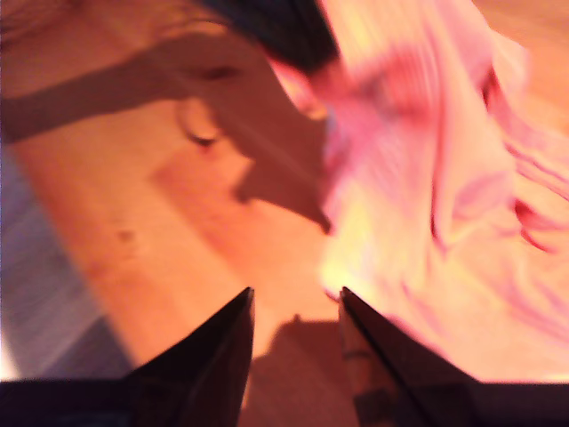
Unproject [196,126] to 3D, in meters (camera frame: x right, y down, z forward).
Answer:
(-0.085, -0.079, 0.368)

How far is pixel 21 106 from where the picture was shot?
46.1 centimetres

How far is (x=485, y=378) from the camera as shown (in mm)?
222

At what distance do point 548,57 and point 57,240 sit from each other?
16.59 inches

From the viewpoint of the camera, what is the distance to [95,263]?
1.089ft

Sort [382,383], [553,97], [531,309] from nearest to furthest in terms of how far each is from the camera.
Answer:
[382,383] < [531,309] < [553,97]

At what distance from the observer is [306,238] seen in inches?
11.37

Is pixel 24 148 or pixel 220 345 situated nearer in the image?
pixel 220 345

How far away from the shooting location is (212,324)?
10.3 centimetres

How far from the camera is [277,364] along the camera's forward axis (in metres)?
0.26

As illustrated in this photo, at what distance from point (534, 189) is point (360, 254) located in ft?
0.39

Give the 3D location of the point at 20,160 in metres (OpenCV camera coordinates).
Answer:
(-0.278, -0.055, 0.419)

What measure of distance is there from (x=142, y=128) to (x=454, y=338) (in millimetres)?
320

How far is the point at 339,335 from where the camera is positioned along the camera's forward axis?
254 mm

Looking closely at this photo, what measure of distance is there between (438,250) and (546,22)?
0.677 feet

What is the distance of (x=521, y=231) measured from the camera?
25.0 centimetres

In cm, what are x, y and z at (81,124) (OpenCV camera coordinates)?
(-21.3, -9.2, 41.6)

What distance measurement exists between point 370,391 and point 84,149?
387mm

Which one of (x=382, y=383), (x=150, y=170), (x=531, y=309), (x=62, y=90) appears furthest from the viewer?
(x=62, y=90)

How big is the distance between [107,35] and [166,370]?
497 millimetres

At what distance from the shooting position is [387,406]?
0.09 metres

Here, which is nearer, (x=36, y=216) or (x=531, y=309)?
(x=531, y=309)

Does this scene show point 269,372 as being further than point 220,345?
Yes
